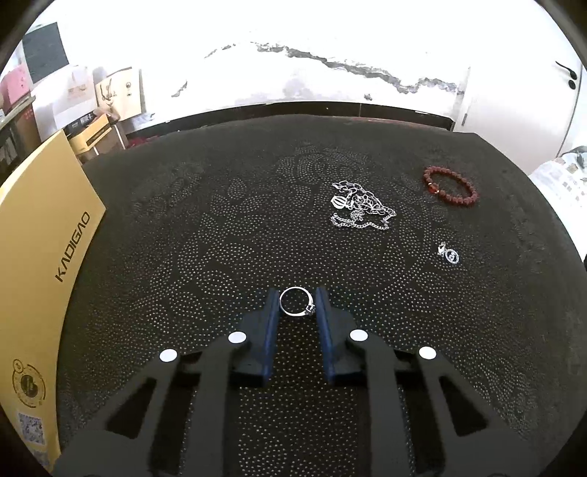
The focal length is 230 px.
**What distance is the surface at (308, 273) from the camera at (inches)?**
5.6 in

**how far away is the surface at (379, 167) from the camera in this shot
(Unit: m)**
0.214 m

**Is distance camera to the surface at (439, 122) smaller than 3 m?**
Yes

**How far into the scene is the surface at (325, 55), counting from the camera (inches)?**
40.3 in

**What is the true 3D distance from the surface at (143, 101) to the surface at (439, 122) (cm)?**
219.2 cm

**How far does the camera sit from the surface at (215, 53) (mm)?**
941 mm

